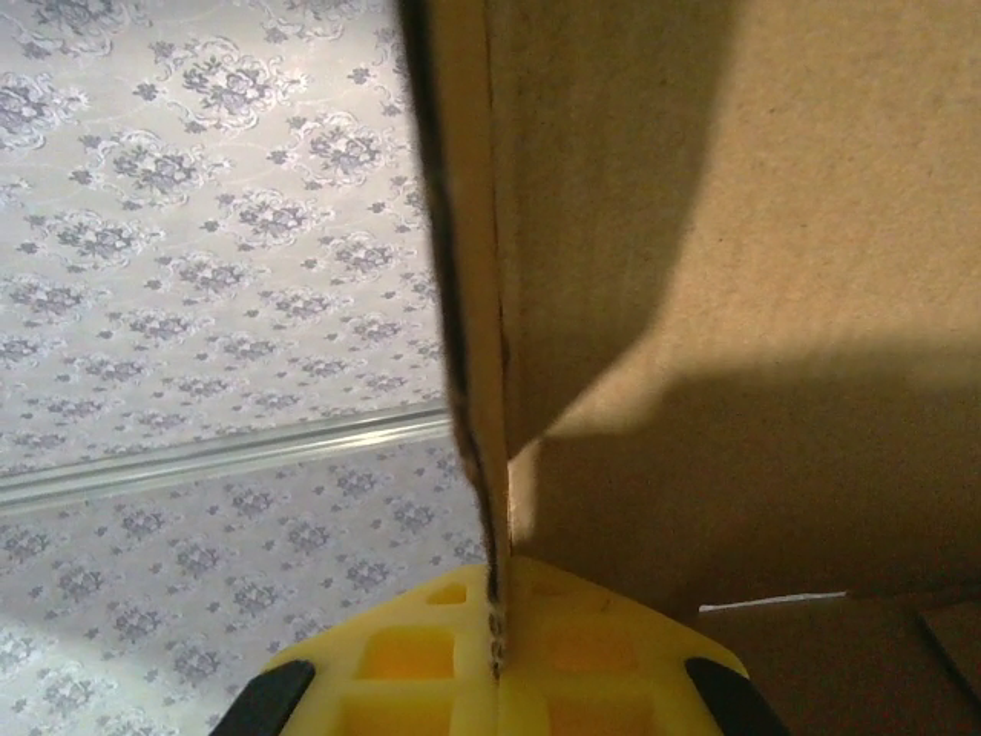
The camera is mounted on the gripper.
For alignment with the box at <713, 218>, would you move the gripper left or right? right
From the fingertips, how far forward (along the gripper axis) is the box at <713, 218>? 10 millimeters
